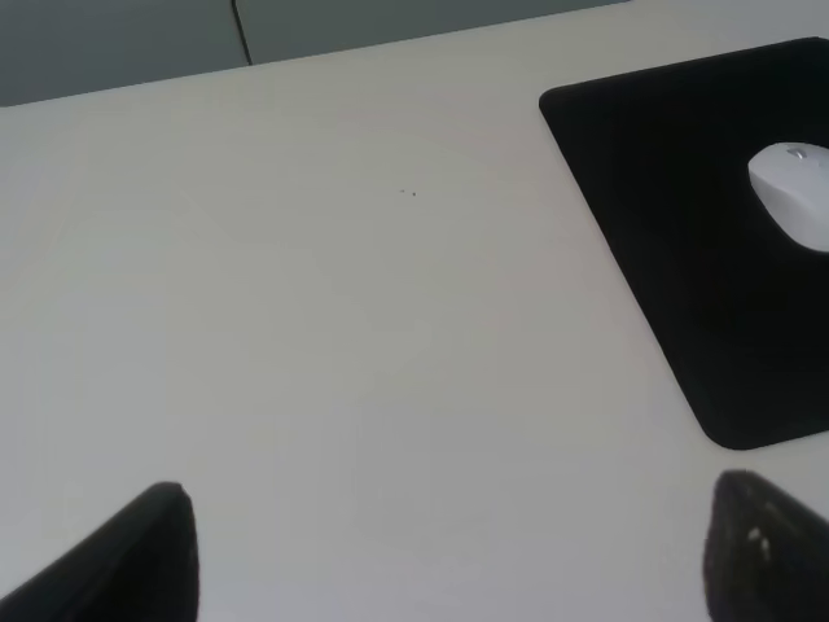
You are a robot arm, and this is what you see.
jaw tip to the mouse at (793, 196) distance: 44 cm
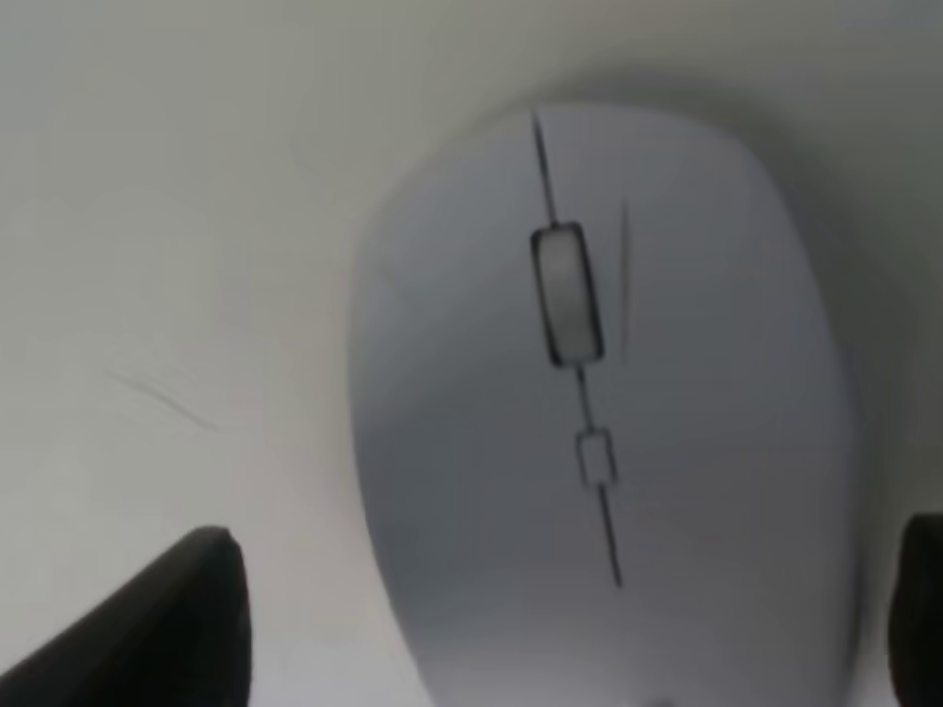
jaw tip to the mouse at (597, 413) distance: 2 cm
